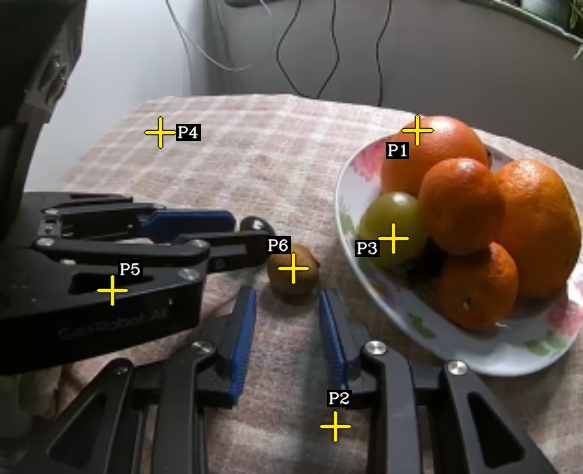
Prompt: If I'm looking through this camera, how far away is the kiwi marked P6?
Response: It's about 5.1 inches away.

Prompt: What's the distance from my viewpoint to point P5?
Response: Its depth is about 2.4 inches.

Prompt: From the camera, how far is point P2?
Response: Somewhere near 3.7 inches.

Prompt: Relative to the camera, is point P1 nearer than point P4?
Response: Yes

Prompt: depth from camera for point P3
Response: Approximately 4.2 inches.

